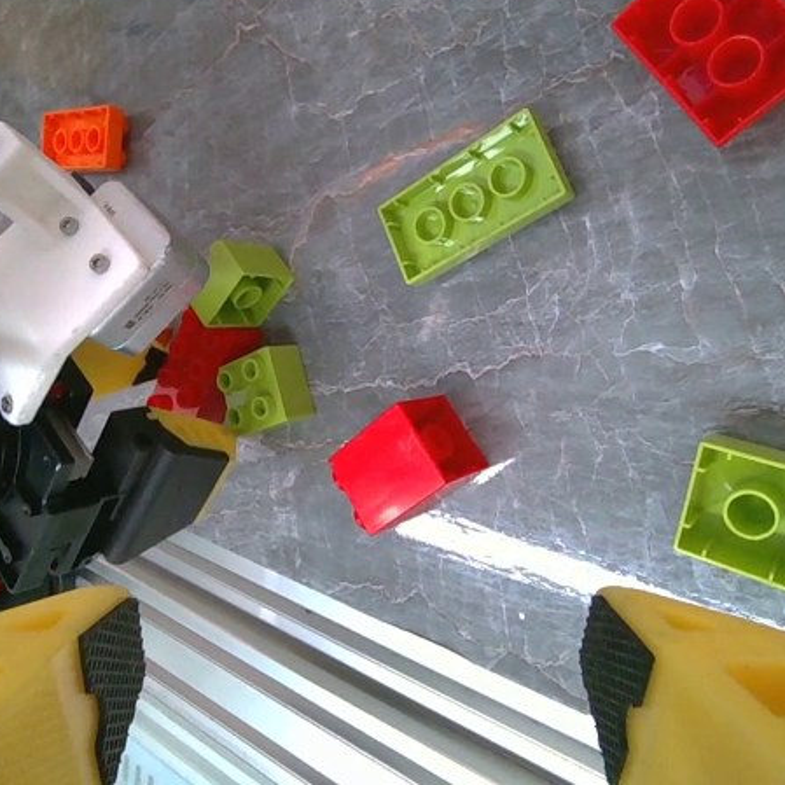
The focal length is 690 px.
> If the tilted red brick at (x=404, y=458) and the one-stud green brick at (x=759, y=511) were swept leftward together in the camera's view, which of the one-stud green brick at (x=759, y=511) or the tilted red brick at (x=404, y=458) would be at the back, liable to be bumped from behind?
the one-stud green brick
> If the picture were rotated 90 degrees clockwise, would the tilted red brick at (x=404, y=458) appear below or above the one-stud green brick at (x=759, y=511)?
above
